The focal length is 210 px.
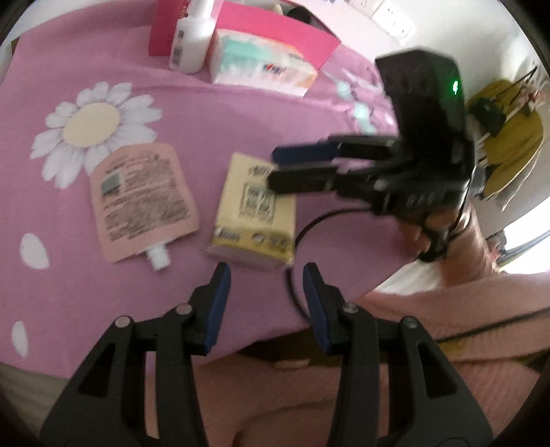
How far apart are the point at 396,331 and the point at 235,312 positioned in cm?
9.6

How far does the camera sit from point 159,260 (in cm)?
11.3

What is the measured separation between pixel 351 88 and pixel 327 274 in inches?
15.44

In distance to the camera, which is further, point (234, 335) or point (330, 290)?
point (234, 335)

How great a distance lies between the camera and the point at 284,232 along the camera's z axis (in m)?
0.134

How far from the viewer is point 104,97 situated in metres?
0.141

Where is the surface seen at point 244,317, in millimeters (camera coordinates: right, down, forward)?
(-14, 66, 125)

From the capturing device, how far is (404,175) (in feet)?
0.348

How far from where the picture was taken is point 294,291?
0.146 metres

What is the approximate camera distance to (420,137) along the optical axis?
0.373 feet

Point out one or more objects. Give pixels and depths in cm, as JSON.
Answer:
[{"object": "white bottle", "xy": [192, 41], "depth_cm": 16.0}, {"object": "pink box", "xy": [285, 34], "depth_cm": 22.0}, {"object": "peach spout pouch", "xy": [143, 199], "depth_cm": 11.7}, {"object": "yellow tissue pack", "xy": [255, 209], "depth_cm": 13.4}, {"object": "pastel tissue pack", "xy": [261, 65], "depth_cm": 19.0}, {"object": "pink cloth", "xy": [206, 113], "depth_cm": 18.3}]

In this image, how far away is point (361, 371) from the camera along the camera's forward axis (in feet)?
0.141

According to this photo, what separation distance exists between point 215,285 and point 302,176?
0.263ft

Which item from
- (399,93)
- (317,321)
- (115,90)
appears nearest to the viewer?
(317,321)

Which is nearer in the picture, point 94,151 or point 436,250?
point 94,151

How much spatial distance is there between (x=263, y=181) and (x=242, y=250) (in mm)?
50

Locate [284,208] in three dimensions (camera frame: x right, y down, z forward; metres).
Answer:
(0.012, -0.005, 0.141)

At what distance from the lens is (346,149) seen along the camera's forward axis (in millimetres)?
170
